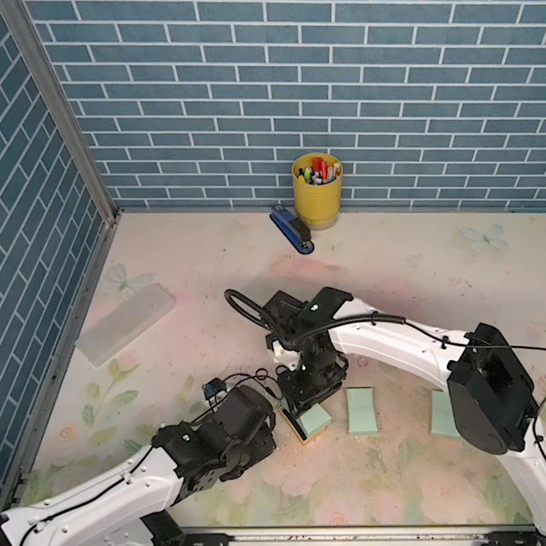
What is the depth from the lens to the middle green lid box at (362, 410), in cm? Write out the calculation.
Physical span ≈ 8.6 cm
Edge pixels: (362, 385), (362, 434)
Span in the image = 434 - 385 = 49 px
Focal length ≈ 490 px
Depth = focal length × physical span / span in the image = 490 × 8.6 / 49 = 86.0 cm
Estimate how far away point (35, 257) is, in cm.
96.4
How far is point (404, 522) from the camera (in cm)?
79.4
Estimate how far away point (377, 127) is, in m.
1.081
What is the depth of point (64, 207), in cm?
107.3
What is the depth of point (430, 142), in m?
1.119
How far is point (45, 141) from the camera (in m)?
1.003
